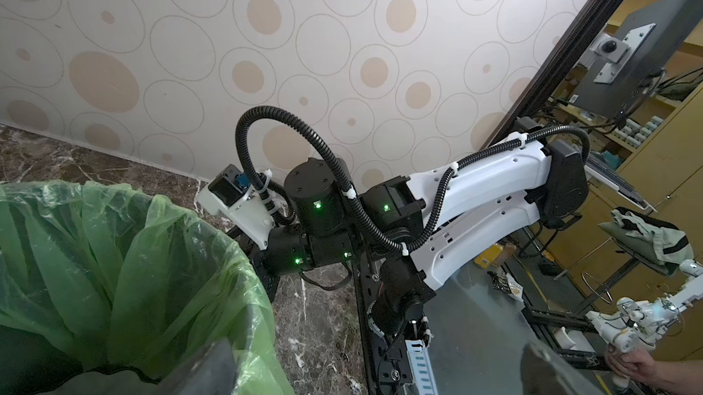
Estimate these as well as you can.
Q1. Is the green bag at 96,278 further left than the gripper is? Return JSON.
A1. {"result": true}

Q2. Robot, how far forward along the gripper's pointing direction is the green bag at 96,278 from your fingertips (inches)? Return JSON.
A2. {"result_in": 4.2}

